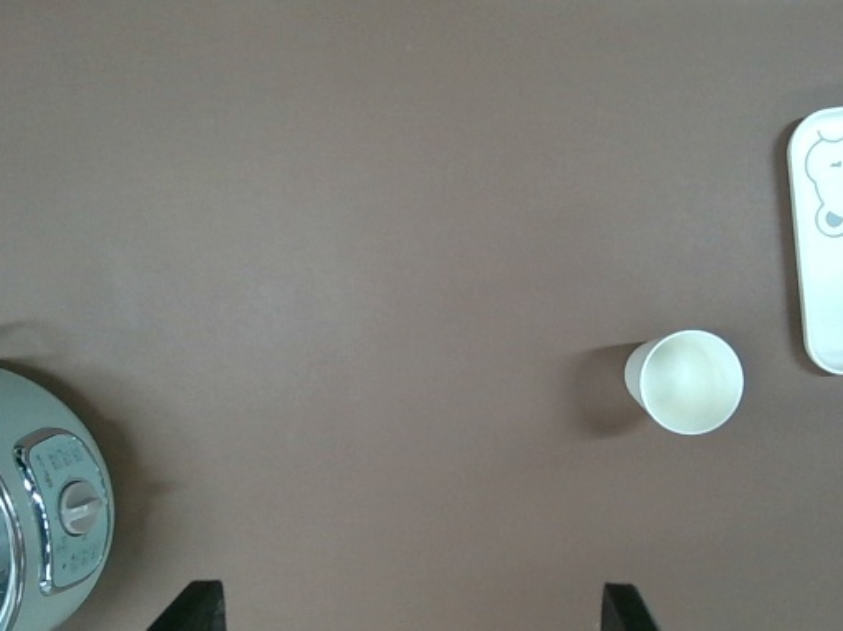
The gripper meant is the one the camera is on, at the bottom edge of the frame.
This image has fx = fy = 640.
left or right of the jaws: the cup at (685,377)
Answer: Right
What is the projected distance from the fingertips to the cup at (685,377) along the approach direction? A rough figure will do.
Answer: 39 cm
